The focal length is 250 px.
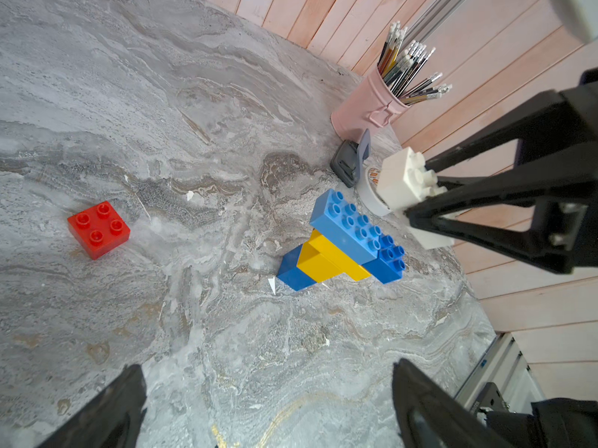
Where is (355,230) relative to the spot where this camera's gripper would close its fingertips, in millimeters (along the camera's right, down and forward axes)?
(56, -47, 116)

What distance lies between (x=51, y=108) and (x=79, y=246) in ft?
0.428

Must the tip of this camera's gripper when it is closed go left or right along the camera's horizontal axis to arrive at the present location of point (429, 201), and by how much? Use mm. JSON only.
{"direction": "right", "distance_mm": 86}

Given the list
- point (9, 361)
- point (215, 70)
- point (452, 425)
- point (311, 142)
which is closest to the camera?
point (452, 425)

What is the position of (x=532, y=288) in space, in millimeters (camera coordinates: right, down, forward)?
(497, 132, 606)

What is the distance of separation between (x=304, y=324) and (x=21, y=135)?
31.4 cm

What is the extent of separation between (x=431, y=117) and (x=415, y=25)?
0.700 feet

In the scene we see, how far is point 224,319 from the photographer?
23.3 centimetres

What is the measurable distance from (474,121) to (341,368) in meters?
0.631

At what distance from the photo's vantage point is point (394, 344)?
1.215ft

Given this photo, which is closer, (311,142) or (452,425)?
(452,425)

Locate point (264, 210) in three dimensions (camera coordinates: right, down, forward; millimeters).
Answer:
(-46, -16, 319)

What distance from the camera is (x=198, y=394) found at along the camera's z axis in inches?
7.70

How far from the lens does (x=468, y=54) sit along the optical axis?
641mm

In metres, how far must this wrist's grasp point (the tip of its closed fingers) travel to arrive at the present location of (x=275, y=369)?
0.174

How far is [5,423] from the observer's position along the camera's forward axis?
12.6cm

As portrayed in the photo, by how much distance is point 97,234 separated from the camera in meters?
0.177

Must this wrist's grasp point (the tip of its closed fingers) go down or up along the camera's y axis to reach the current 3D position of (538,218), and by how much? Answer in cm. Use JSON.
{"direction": "up", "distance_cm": 5.5}

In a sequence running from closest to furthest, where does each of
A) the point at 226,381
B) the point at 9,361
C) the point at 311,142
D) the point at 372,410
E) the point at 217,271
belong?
the point at 9,361 < the point at 226,381 < the point at 217,271 < the point at 372,410 < the point at 311,142

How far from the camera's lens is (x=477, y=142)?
0.163 m

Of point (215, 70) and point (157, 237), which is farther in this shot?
point (215, 70)

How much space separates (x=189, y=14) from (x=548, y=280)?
0.832 metres

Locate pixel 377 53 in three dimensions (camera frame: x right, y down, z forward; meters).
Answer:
(0.204, -0.426, 0.710)

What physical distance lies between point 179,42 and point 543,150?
1.354 ft

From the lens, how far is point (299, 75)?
1.706ft

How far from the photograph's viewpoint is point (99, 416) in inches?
2.43

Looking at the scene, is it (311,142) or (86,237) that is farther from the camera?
(311,142)
